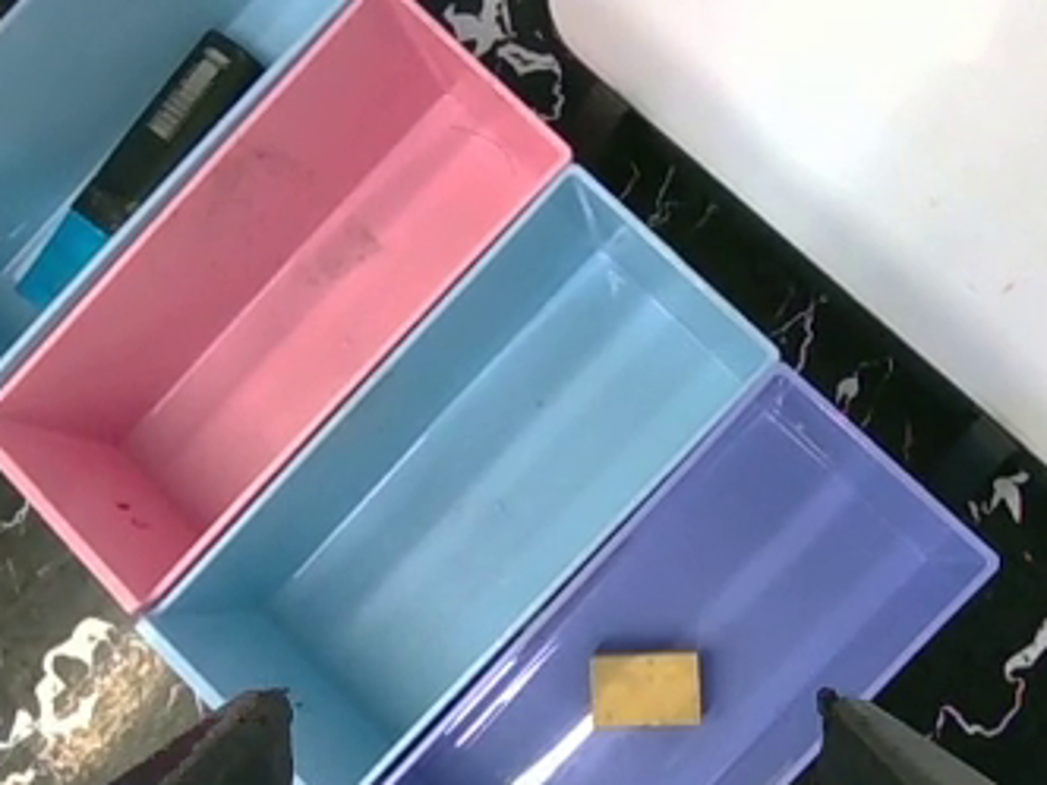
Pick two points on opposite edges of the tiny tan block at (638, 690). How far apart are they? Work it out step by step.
Actual span ≈ 3.1 cm
Opposite edges: (591, 690), (698, 690)
Span in pixels = 698 - 591 = 107 px
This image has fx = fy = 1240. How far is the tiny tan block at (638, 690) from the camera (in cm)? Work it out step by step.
Depth = focal length · actual span / span in pixels = 1240 · 3.1 / 107 = 35.9 cm
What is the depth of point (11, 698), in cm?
41.3
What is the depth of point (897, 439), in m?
0.374
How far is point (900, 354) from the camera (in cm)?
35.2
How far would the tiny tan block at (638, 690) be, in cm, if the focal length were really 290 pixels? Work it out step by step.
Depth = focal length · actual span / span in pixels = 290 · 3.1 / 107 = 8.4 cm
